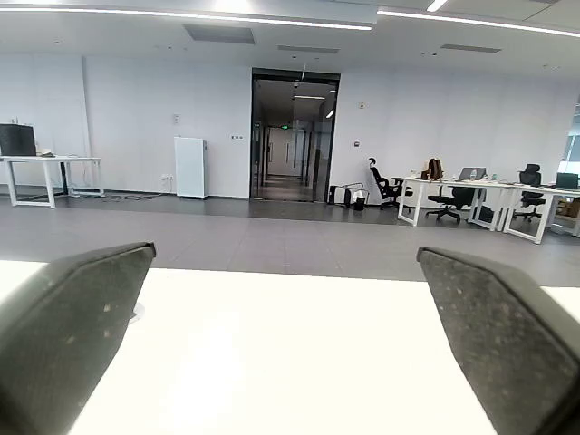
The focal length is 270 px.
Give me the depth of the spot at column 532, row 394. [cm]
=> 5.1 cm
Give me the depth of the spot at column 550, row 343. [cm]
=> 4.8 cm
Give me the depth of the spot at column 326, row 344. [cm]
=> 27.8 cm
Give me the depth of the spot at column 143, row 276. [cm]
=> 9.4 cm
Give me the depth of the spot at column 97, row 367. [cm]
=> 7.0 cm
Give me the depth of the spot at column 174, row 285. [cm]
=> 37.4 cm
